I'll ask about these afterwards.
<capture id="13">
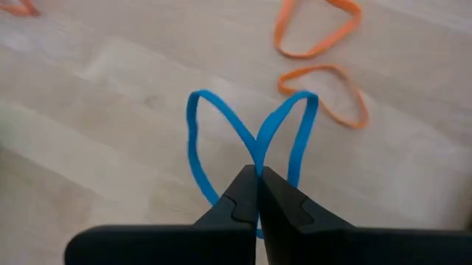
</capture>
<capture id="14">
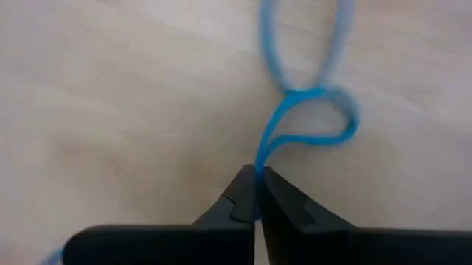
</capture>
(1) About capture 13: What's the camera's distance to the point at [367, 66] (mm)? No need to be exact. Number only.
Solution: 179
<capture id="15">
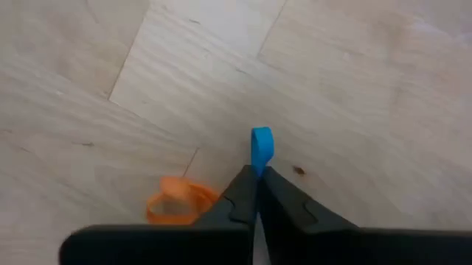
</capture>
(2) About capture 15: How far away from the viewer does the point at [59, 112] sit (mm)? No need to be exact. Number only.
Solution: 107
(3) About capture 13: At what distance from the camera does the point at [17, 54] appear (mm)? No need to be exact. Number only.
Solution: 227
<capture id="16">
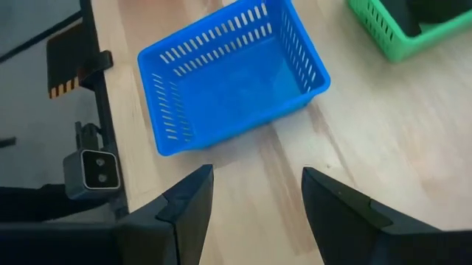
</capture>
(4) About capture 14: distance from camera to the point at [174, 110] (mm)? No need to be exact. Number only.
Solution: 117
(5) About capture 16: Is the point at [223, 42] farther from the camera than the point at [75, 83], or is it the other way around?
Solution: point at [75, 83]
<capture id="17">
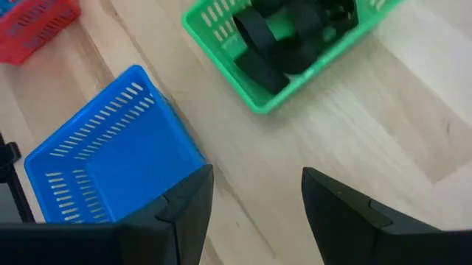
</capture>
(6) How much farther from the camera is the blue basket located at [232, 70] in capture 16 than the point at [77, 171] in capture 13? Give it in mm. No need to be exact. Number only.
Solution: 42
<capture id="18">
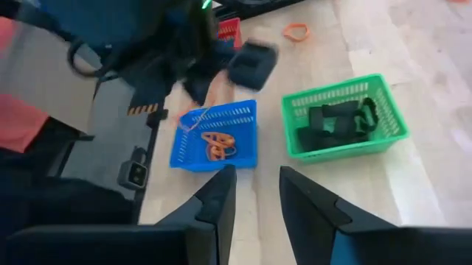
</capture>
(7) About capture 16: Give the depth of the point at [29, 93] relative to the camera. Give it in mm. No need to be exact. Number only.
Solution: 1556
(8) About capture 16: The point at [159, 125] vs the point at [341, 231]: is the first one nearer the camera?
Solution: no
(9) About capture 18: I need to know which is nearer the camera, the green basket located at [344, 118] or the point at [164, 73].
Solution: point at [164, 73]
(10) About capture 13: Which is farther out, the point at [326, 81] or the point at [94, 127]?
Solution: point at [94, 127]
